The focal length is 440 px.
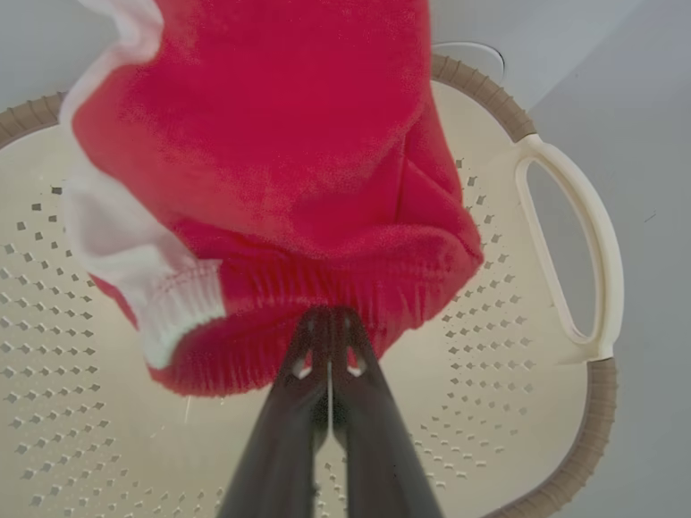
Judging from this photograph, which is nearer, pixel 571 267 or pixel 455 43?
pixel 455 43

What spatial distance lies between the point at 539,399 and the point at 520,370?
0.016m

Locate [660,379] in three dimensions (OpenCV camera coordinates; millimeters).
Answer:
(273, 105, 375)

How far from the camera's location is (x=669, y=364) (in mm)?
379

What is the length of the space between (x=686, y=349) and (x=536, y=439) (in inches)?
11.81

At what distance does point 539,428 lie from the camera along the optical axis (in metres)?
0.183

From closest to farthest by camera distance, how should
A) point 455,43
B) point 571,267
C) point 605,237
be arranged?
1. point 605,237
2. point 455,43
3. point 571,267

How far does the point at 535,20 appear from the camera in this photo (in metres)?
0.255

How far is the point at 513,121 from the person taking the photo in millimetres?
195

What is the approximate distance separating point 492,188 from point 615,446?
10.91 inches

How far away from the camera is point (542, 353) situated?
0.195 metres

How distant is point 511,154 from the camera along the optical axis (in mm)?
199

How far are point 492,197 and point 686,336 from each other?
0.305 m

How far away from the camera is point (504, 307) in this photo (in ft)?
0.704

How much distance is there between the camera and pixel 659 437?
36.2cm

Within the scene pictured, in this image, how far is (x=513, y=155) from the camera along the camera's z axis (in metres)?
0.198

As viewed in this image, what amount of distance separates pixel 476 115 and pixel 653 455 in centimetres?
34.1

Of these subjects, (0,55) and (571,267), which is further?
(571,267)

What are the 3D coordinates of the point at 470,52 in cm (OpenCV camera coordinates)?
(7.6, -12.6, 27.1)

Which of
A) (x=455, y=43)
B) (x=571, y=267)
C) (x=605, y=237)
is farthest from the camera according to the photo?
(x=571, y=267)

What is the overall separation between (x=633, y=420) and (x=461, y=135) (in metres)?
0.307

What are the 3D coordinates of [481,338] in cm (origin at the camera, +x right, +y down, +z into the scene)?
(7.0, 4.2, 22.5)
